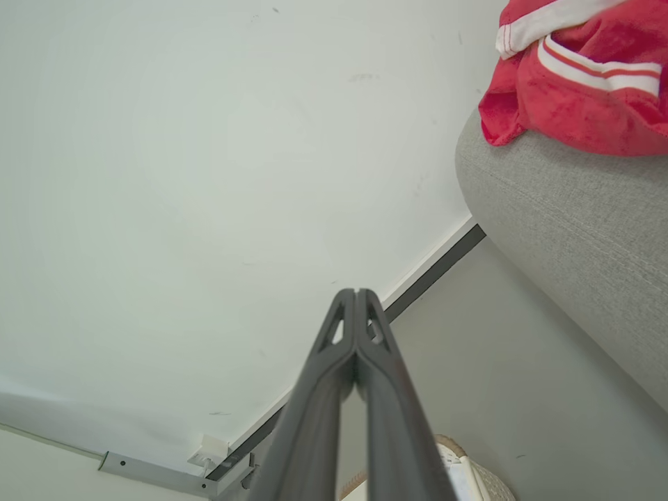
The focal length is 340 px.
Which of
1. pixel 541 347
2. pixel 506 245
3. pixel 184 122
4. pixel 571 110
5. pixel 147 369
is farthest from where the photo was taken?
pixel 147 369

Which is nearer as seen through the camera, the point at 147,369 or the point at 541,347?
the point at 541,347

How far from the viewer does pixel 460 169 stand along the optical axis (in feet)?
1.346

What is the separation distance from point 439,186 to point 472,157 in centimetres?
33.2

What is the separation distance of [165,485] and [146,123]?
2.878 ft

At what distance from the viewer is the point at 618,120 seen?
16.9cm

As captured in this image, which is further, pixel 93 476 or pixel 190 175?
pixel 93 476

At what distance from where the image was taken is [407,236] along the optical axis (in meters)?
0.746

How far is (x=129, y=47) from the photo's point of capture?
556mm

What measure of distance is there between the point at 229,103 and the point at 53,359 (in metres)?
0.752

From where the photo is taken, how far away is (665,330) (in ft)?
0.536

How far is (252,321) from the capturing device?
818 mm

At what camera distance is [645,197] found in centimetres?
17.9

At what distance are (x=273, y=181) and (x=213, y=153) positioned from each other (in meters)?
0.113

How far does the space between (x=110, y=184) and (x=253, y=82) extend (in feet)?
1.062

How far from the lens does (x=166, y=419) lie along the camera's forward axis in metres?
0.961

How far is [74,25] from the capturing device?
0.537 m

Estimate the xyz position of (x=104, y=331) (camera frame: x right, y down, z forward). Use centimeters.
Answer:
(-53.5, 18.9, 80.1)

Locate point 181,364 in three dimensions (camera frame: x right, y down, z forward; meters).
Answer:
(-0.389, 0.289, 0.865)

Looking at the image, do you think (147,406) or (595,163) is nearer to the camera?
(595,163)

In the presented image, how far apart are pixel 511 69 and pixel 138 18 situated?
54.7 cm

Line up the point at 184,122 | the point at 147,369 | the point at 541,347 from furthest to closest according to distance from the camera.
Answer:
the point at 147,369, the point at 184,122, the point at 541,347

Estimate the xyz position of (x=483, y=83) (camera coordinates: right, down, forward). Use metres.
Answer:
(0.269, -0.303, 0.611)
